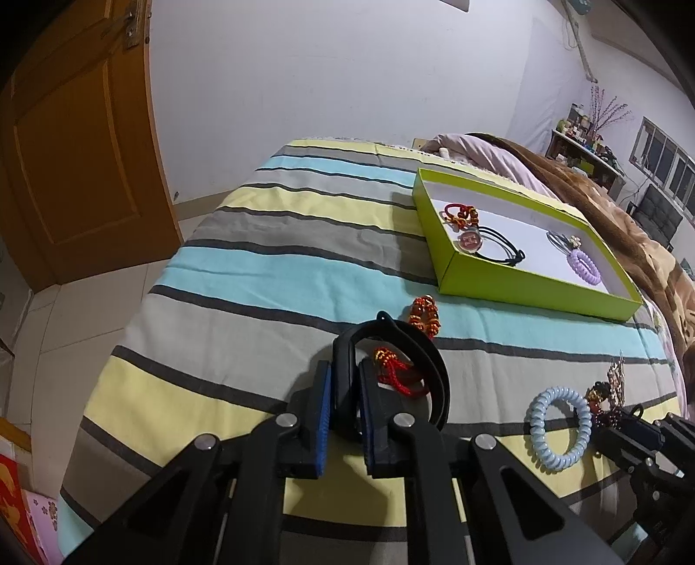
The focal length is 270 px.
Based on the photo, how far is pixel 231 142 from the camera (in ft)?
3.068

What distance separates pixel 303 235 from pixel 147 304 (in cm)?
12.1

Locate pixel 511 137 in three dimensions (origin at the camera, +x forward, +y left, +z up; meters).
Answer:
(1.369, -1.199, 1.146)

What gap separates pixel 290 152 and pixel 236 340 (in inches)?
11.61

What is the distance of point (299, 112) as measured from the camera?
94.0 centimetres

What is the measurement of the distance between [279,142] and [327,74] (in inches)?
15.08

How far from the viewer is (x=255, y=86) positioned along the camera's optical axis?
0.782 meters

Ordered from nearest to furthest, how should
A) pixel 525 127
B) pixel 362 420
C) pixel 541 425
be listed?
1. pixel 362 420
2. pixel 541 425
3. pixel 525 127

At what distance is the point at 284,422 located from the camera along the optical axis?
0.075 metres

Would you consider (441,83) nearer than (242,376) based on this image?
No

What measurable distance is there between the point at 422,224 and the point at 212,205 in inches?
45.71

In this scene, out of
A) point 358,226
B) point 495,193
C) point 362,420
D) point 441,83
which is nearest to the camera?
point 362,420

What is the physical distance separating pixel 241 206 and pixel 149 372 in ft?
0.532

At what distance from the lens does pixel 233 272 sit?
0.537 feet

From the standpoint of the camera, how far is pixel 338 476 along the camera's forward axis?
0.094 metres

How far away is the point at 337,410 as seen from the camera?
10.0cm

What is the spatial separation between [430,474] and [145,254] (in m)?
1.111

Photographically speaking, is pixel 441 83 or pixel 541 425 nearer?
pixel 541 425

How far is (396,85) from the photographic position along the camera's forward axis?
0.953m

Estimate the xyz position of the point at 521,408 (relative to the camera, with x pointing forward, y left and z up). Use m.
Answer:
(0.118, -0.101, -0.063)

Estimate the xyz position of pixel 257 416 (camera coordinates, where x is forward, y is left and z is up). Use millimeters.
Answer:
(108, 39, -53)

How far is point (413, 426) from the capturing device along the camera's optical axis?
2.88 inches

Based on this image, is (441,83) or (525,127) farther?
(525,127)
